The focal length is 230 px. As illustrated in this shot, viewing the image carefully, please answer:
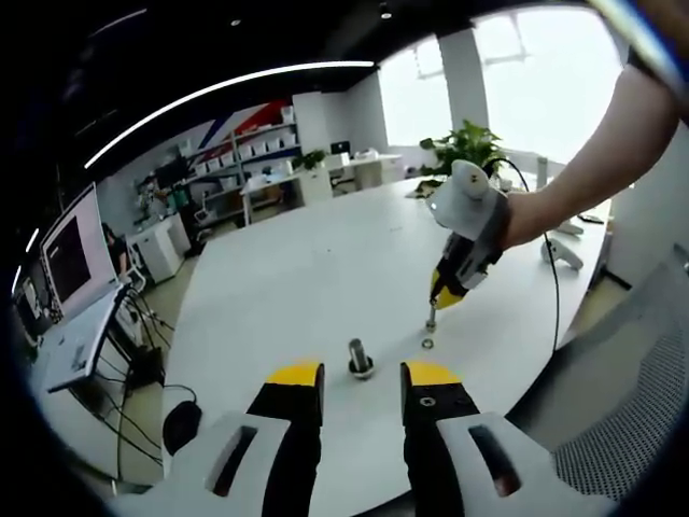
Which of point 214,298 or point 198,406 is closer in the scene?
point 198,406

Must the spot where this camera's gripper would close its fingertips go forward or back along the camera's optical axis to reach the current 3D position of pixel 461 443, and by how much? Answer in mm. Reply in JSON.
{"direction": "back", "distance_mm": 77}

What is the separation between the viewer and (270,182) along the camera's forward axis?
287.9 cm

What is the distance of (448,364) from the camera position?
290 mm

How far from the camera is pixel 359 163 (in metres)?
3.205

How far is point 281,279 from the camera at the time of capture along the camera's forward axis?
566mm

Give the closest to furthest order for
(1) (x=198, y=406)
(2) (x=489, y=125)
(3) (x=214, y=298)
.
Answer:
(1) (x=198, y=406)
(3) (x=214, y=298)
(2) (x=489, y=125)

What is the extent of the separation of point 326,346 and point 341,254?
12.59 inches

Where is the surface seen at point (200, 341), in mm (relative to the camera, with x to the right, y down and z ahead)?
(-346, 174, 390)

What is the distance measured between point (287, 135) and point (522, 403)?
604.7cm

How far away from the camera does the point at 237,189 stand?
4.692 meters

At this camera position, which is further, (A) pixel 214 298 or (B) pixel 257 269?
(B) pixel 257 269

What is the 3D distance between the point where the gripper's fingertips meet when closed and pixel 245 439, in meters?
0.083

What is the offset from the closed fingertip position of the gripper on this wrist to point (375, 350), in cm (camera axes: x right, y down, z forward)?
(2.8, 8.7, 21.5)

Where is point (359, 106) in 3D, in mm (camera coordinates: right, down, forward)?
(7, -3788, 4597)

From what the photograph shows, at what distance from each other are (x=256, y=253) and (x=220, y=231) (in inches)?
157.21

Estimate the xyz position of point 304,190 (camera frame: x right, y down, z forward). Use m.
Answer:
(-0.758, -1.005, 2.997)

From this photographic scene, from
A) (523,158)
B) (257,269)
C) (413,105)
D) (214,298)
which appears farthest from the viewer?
(413,105)

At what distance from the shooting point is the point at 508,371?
0.249 m

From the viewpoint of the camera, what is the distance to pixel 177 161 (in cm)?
272.2

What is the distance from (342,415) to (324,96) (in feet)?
21.206

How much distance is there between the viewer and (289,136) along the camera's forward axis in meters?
4.830

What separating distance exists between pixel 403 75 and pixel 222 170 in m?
4.511

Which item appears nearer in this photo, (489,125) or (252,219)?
(489,125)

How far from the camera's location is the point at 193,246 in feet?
11.153

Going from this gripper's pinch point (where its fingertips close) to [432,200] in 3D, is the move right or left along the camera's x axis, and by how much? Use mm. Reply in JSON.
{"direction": "right", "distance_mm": 86}

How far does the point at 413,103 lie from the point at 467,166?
13.369 ft
